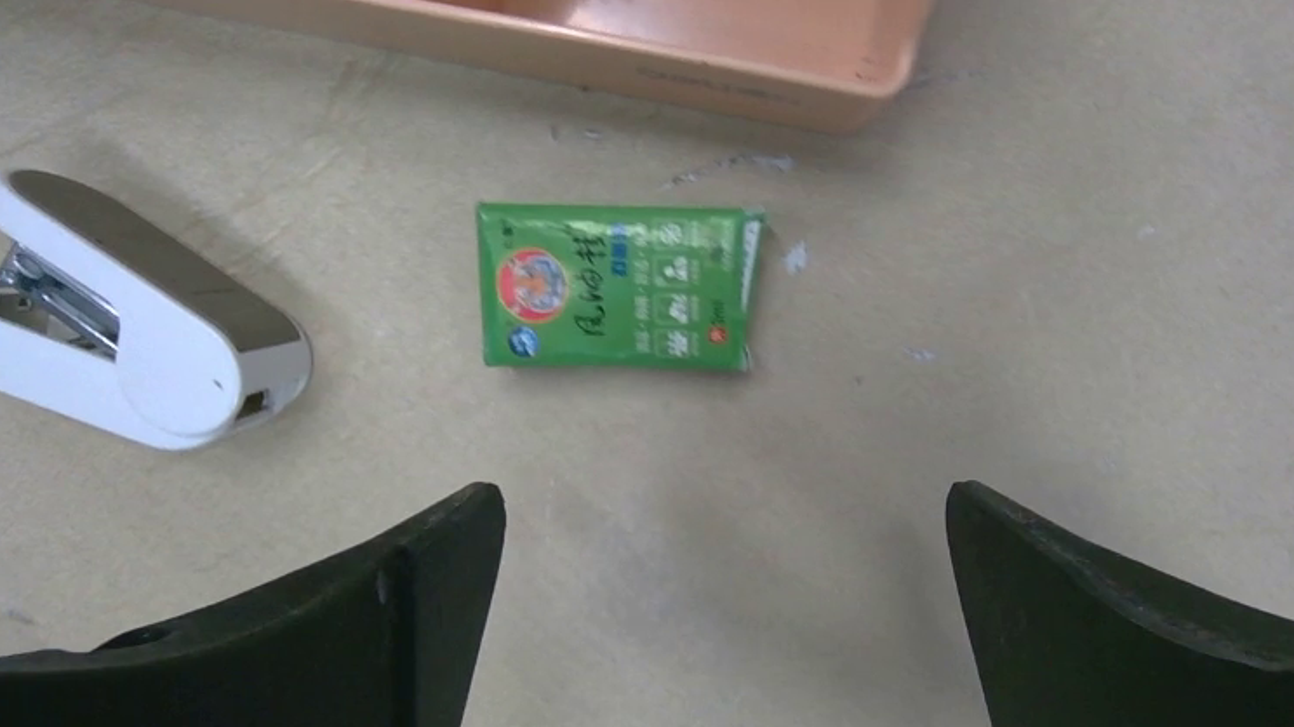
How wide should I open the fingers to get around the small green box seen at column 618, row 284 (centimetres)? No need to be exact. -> ~3 centimetres
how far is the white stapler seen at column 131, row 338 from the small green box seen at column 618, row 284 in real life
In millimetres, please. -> ~98 millimetres
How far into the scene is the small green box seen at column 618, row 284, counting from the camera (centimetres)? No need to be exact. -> ~16 centimetres
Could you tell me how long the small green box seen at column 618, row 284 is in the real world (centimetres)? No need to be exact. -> ~6 centimetres
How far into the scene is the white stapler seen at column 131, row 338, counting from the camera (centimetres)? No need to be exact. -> ~15 centimetres
